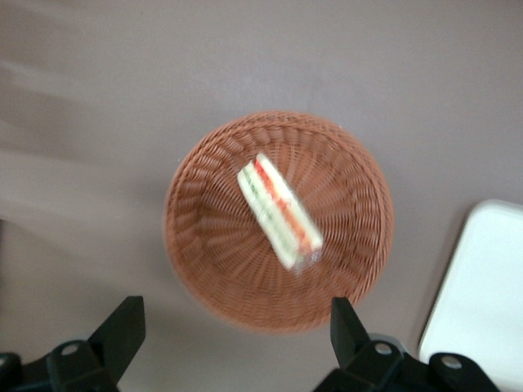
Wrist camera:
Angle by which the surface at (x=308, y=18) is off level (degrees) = 0
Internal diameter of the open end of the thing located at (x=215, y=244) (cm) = 27.3
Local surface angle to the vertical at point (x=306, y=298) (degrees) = 42
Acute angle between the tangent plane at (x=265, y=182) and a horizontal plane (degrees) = 46
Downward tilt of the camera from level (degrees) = 81
